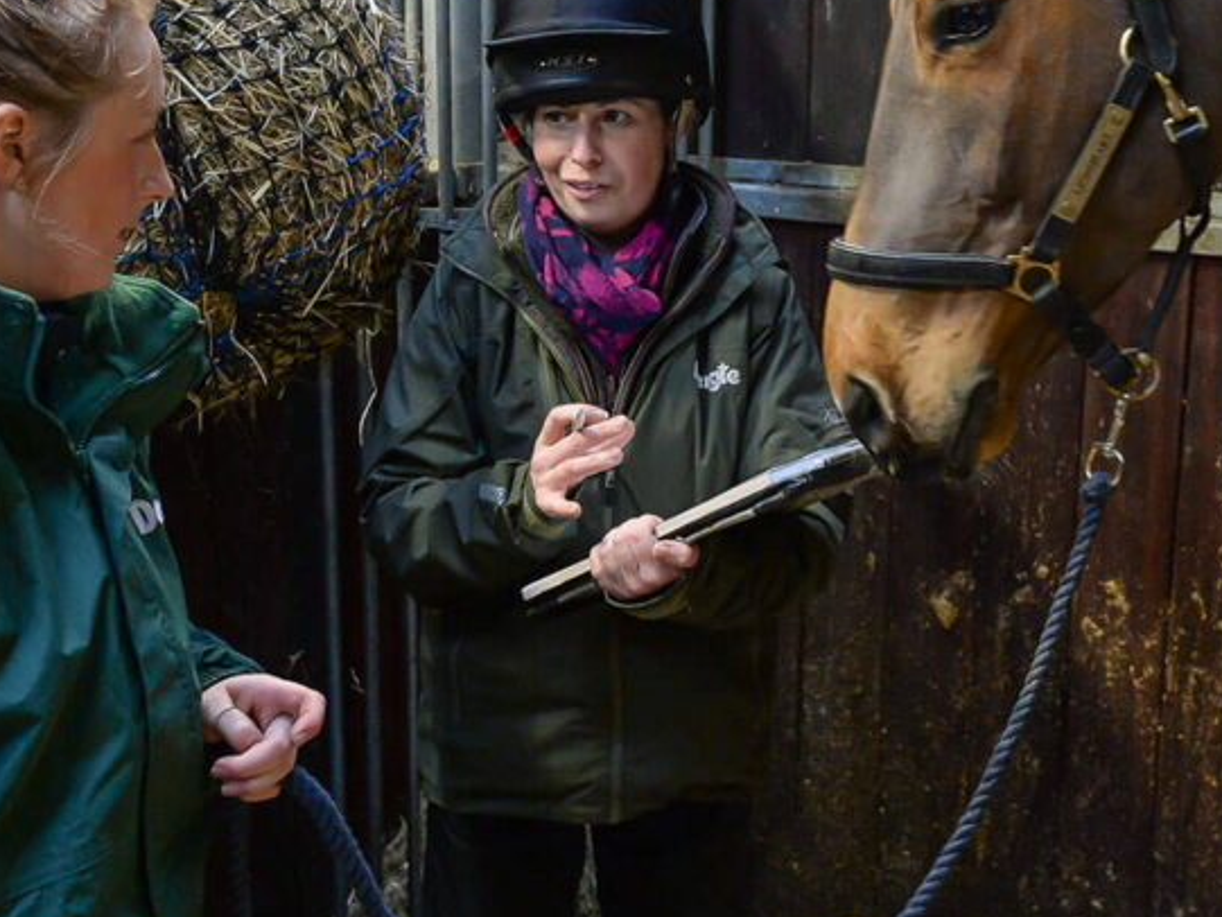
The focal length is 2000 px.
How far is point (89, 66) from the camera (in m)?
1.472
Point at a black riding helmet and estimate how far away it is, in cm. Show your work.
Pixel: (597, 32)
Opposite edges: (489, 39), (703, 30)
Apparent span = √((703 − 489)² + (39 − 30)²) = 214 px
True span ≈ 23.6 cm
Depth = focal length × true span / apparent span = 2000 × 23.6 / 214 = 220.6 cm
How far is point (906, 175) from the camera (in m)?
1.999
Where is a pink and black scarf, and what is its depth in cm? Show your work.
Pixel: (606, 272)
Opposite edges: (534, 177), (651, 326)
Apparent span = √((651 − 534)² + (326 − 177)²) = 189 px
True span ≈ 21.1 cm
Depth = focal length × true span / apparent span = 2000 × 21.1 / 189 = 223.3 cm
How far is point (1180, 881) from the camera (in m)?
3.053
